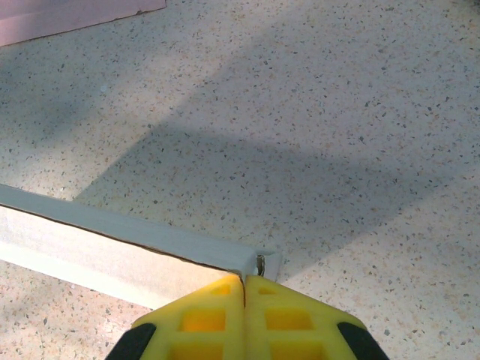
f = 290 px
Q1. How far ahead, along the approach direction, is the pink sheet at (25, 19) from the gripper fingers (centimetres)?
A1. Around 31.3 cm

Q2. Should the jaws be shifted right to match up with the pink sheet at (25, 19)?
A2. Nope

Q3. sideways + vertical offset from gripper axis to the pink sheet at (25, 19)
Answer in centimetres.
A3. Left 24.9 cm and up 9.3 cm

